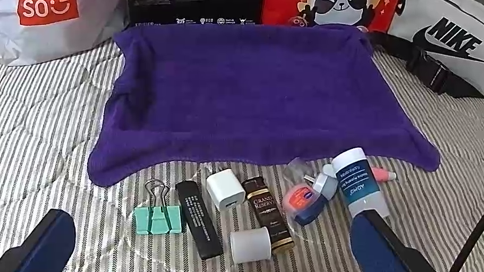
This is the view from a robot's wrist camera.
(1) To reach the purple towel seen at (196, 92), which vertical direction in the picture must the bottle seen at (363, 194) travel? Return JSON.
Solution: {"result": "up"}
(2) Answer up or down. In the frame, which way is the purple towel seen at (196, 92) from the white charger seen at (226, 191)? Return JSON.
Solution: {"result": "up"}
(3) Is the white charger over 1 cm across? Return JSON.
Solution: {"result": true}
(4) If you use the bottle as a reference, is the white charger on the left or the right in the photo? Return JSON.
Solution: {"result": "left"}
